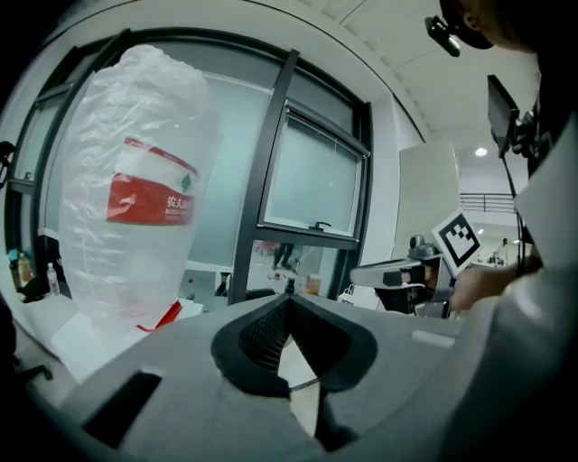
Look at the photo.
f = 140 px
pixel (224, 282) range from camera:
0.82 m.
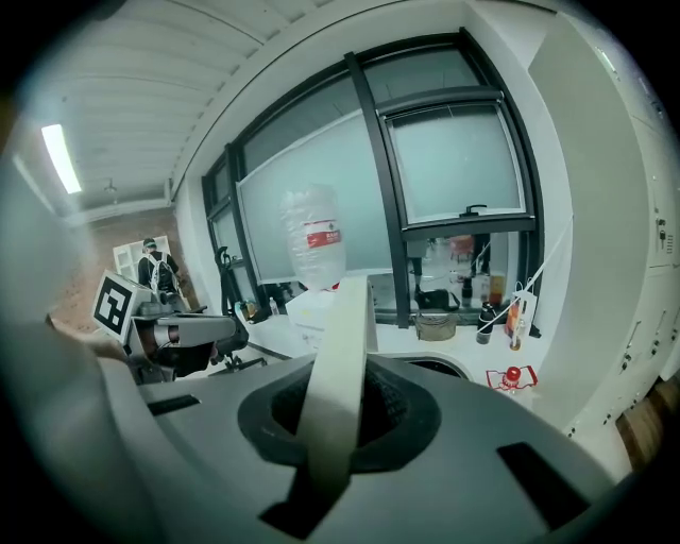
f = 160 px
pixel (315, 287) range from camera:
0.69 m.
